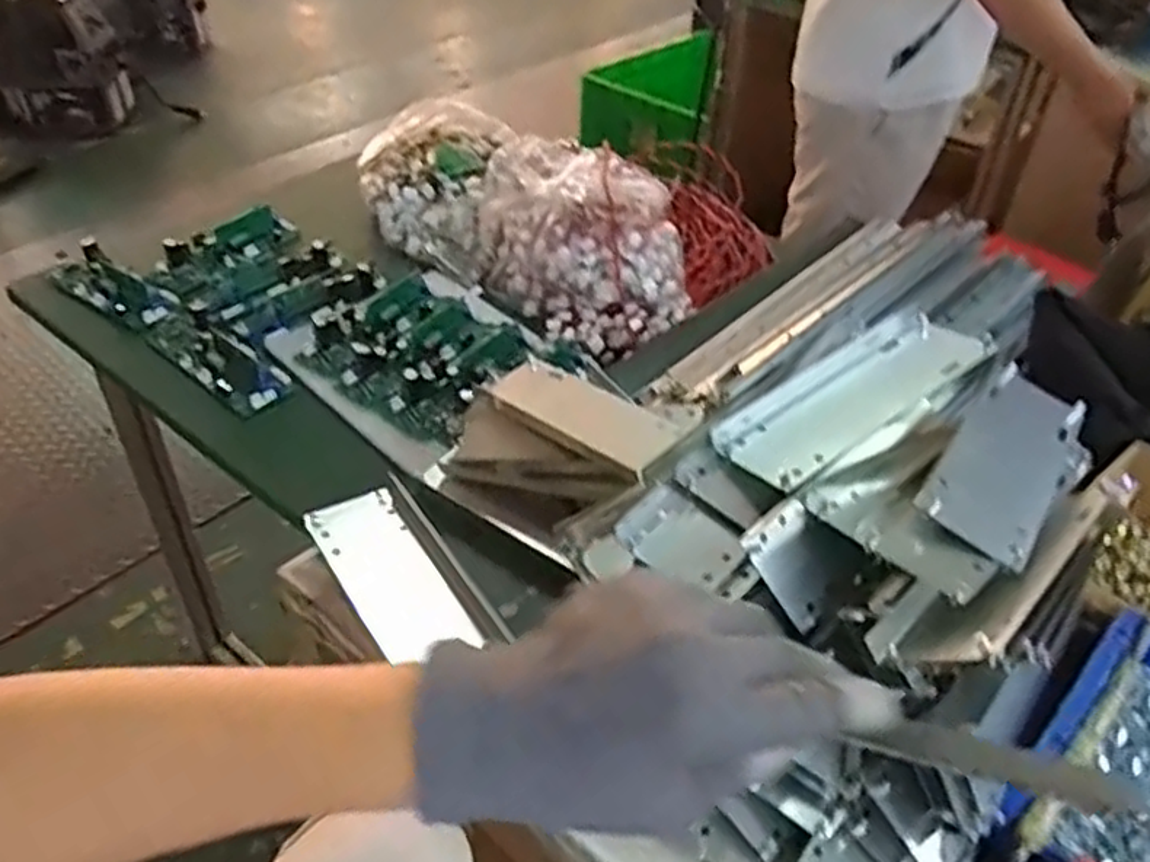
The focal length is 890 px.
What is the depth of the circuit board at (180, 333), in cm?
91.8
